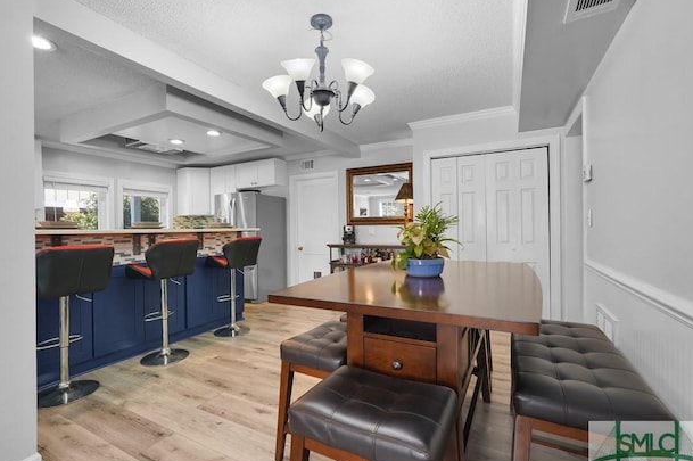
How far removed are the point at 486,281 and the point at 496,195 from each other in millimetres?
2353

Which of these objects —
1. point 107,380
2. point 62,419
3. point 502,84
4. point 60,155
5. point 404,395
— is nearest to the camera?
point 404,395

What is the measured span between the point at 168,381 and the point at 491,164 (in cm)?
365

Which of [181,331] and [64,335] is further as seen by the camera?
[181,331]

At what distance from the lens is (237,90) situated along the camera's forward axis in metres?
2.76

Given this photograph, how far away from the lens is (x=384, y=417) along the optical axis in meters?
0.94

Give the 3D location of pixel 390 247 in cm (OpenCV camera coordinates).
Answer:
(60, 23, 451)

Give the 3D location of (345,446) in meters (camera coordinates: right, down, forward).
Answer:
(0.00, 0.62, 0.95)

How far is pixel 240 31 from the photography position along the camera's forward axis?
2.03 meters

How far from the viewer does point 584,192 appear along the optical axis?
2513 mm

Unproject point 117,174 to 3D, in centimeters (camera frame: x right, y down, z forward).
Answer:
(-353, -86, 504)

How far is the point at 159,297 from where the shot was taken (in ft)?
10.3

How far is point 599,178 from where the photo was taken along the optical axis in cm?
207

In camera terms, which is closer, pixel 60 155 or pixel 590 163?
pixel 590 163

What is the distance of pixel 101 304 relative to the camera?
2669 millimetres

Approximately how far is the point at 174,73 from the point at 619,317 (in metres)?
3.09

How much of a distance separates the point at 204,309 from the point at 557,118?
13.2 ft

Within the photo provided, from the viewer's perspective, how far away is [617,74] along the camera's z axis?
1.72 meters

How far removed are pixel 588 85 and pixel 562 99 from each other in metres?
0.32

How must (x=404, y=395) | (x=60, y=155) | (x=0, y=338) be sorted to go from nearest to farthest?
(x=404, y=395) < (x=0, y=338) < (x=60, y=155)

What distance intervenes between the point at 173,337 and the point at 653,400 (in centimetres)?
355

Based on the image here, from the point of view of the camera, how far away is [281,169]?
18.1ft

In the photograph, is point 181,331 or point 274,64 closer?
point 274,64
